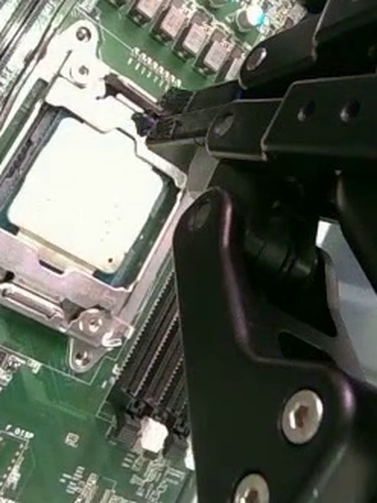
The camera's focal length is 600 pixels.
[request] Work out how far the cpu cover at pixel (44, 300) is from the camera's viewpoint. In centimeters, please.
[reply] 19.7
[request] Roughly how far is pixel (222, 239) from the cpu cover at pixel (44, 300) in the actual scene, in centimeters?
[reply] 10.7
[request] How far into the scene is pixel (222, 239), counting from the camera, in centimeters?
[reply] 10.5
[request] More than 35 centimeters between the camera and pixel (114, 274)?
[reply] no
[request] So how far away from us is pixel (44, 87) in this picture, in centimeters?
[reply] 19.2
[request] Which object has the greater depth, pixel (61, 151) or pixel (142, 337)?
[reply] pixel (142, 337)
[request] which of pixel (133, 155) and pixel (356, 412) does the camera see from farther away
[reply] pixel (133, 155)
